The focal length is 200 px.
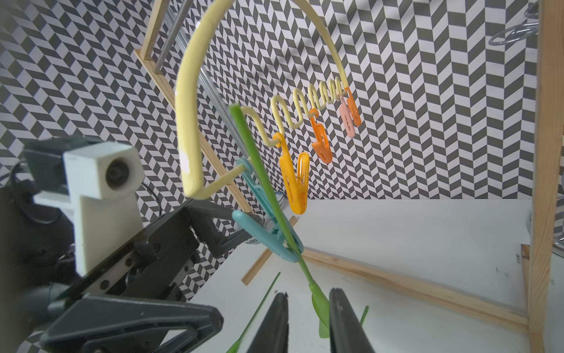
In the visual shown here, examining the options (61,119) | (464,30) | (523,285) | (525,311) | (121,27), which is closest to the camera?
(525,311)

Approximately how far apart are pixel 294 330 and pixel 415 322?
0.749 feet

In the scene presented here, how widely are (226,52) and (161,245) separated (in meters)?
0.647

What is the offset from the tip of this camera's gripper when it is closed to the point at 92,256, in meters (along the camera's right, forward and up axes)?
(-0.142, 0.038, 0.006)

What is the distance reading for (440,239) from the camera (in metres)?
0.432

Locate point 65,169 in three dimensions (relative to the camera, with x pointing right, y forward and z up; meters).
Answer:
(-0.137, 0.118, 0.008)

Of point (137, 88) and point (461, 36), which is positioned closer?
point (461, 36)

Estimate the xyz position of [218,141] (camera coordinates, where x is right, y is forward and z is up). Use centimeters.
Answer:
(-29.8, 77.0, 15.4)

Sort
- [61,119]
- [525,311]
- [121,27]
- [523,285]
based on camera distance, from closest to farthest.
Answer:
[525,311] → [523,285] → [61,119] → [121,27]

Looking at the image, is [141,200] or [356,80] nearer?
[356,80]

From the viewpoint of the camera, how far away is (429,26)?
1.198 feet

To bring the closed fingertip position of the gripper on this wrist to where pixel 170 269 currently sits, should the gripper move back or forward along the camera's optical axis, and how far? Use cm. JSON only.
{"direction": "forward", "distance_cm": 8.1}

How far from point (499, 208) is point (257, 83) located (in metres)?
0.696

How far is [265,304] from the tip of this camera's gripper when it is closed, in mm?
462

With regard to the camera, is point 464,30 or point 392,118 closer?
point 464,30

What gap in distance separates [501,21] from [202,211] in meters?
0.521

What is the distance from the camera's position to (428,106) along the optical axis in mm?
436

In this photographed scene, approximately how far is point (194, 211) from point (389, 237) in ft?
1.502

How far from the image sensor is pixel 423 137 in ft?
1.562

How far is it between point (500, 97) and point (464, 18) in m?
0.150

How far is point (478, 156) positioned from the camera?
433 millimetres

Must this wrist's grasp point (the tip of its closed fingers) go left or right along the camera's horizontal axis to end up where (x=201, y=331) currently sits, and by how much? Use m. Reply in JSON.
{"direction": "left", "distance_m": 0.061}

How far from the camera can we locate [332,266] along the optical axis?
463mm

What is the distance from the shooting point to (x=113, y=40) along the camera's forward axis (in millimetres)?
547

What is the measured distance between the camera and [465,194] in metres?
0.484

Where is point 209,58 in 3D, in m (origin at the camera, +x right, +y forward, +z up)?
(-0.298, 0.684, 0.407)

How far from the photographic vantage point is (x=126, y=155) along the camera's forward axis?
13.8 cm
